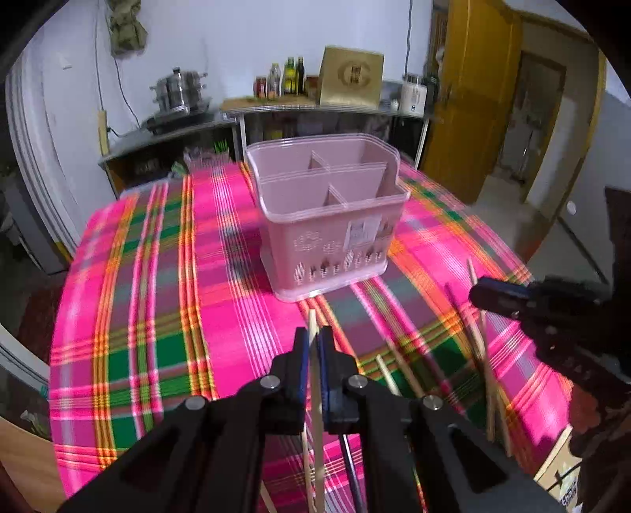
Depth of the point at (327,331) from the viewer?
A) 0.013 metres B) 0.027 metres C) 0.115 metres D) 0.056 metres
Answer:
C) 0.115 metres
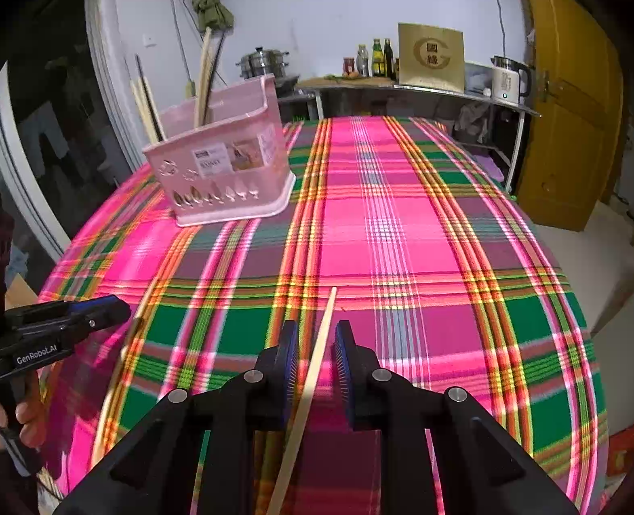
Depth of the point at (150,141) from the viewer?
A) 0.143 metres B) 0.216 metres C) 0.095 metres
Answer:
B) 0.216 metres
